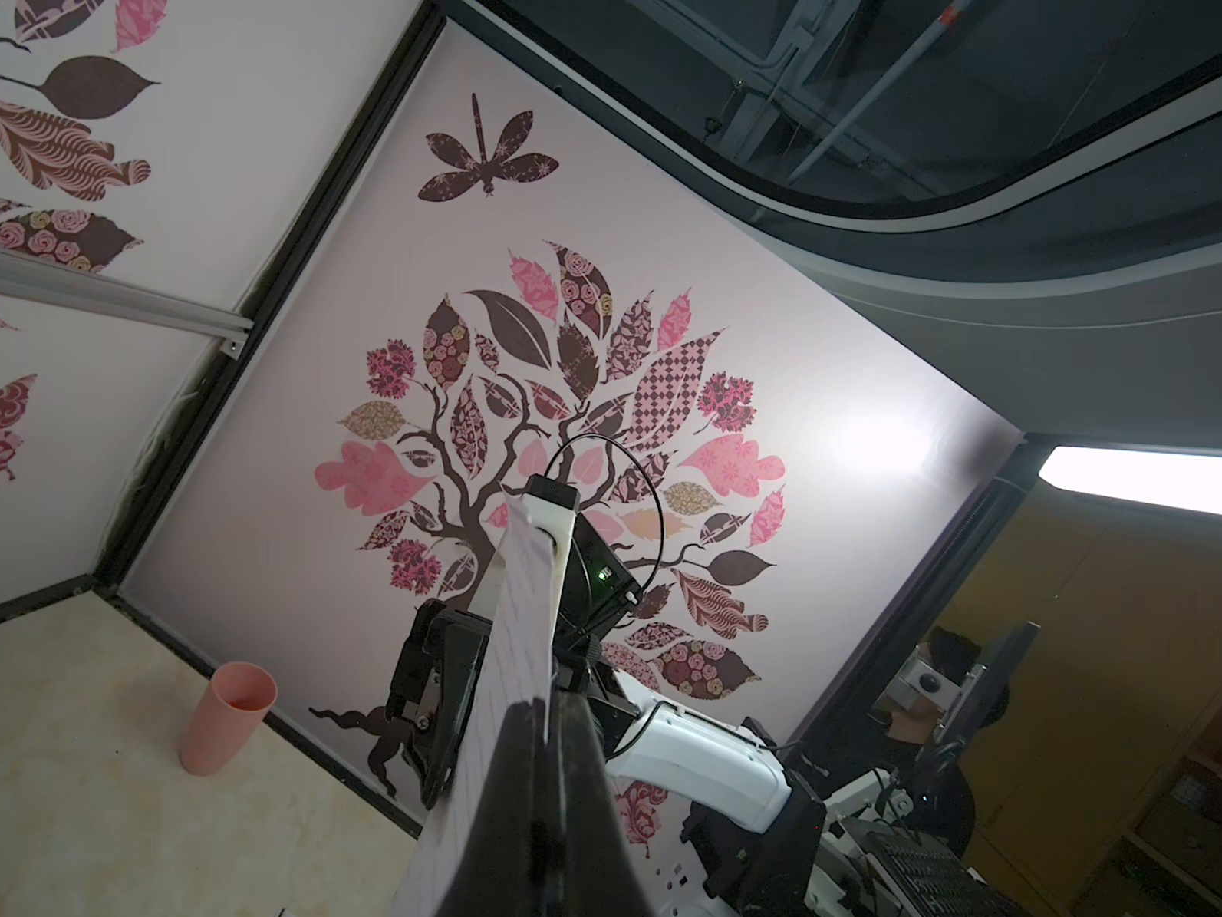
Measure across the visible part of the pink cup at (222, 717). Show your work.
Physical size: about 6.9 cm
Endpoints: (199, 703), (250, 736)
Size in the image = sqrt((250 - 199)^2 + (736 - 703)^2) = 61 px
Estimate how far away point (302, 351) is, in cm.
79.8
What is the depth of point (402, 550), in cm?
80.1
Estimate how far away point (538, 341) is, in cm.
78.5
